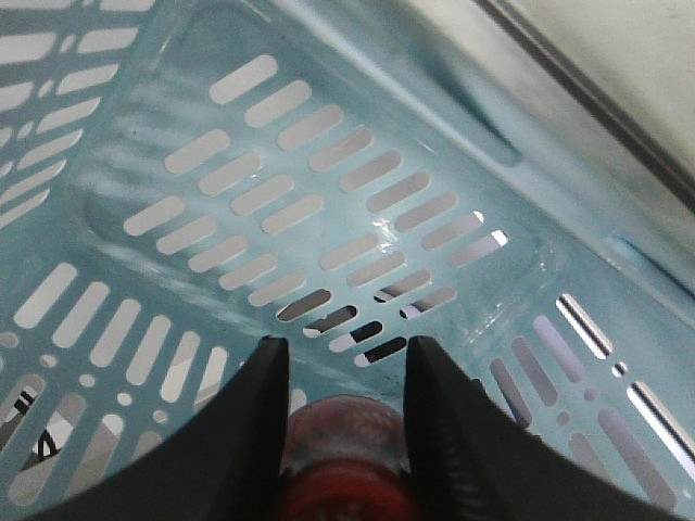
distance, fingertips to the red coke @ (345, 486)	3.4 cm
